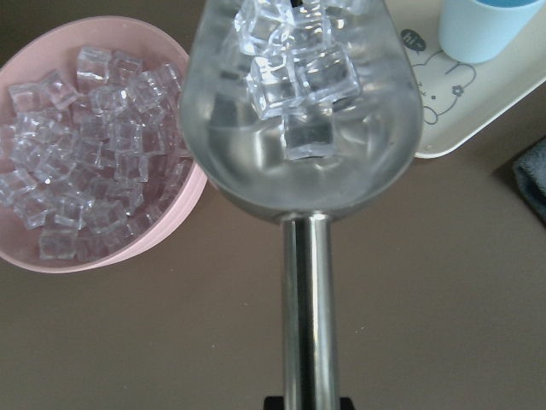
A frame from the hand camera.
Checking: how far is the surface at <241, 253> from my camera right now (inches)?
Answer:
13.5 inches
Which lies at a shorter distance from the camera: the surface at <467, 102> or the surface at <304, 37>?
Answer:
the surface at <304, 37>
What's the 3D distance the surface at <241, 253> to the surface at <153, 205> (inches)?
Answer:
3.4 inches
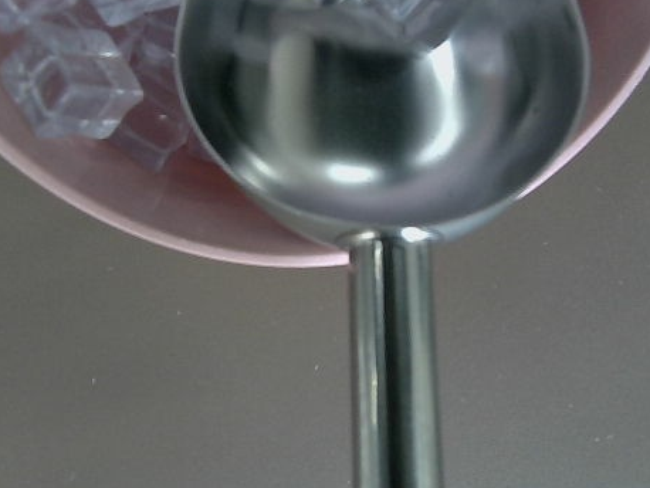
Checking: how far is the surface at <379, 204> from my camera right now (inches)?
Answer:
5.2 inches
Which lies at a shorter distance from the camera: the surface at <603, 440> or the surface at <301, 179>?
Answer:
the surface at <301, 179>
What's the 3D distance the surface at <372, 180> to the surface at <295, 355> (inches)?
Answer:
5.1 inches
